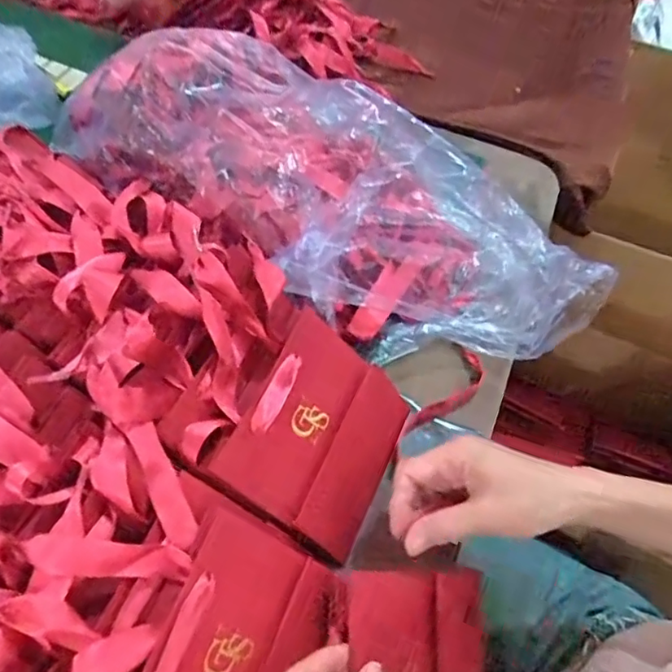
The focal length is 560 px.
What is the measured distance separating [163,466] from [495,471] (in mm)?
211

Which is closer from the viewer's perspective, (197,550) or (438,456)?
(197,550)

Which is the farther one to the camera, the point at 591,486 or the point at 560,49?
the point at 560,49

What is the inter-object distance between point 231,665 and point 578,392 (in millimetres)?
704

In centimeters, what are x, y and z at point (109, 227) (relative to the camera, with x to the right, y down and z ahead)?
(-16.9, -8.1, 41.9)

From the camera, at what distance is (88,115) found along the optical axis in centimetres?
52.1

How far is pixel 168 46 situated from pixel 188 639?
0.48 meters

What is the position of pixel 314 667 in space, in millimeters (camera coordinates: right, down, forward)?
(-12, 191, 323)

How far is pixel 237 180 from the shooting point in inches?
18.80

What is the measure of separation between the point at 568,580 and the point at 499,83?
897 millimetres

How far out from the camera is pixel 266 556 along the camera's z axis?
35.4cm

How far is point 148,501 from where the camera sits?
0.33 meters

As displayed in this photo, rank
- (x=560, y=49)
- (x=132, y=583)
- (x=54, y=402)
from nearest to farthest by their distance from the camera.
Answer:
(x=132, y=583) < (x=54, y=402) < (x=560, y=49)

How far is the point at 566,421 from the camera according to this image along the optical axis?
890 mm

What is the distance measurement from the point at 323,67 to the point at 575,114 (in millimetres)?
602

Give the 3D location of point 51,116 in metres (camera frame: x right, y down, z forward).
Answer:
(-0.299, -0.231, 0.589)

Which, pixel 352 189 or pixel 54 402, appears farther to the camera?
pixel 352 189

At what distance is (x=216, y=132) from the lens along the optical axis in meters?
0.49

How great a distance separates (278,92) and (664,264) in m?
0.52

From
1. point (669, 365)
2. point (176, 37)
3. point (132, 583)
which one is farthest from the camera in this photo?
point (669, 365)

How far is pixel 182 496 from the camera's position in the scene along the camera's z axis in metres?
0.34

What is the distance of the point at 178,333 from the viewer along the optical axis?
376mm

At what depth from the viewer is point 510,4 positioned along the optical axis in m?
0.83
